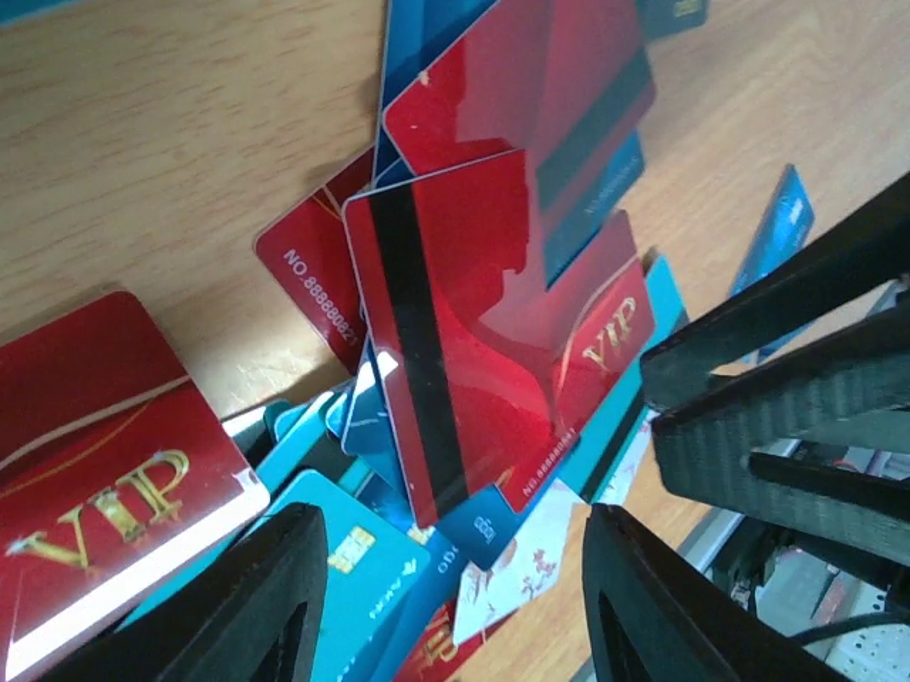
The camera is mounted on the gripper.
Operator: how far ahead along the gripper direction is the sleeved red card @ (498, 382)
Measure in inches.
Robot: The fingertips would come level with the sleeved red card @ (498, 382) after a forward move of 2.2 inches.
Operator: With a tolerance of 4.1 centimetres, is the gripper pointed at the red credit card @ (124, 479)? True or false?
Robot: False.
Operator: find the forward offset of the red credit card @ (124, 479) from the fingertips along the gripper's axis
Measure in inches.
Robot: The remaining forward travel before the fingers are even with the red credit card @ (124, 479) is 0.2 inches.
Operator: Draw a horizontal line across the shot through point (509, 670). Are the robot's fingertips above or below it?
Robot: The robot's fingertips appear above point (509, 670) in the shot.
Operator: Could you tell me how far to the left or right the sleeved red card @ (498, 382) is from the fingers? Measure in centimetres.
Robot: To line the gripper up with the sleeved red card @ (498, 382), it needs to move 1.1 centimetres to the right.
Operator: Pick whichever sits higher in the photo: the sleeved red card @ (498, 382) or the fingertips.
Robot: In the photo, the sleeved red card @ (498, 382) appears higher than the fingertips.
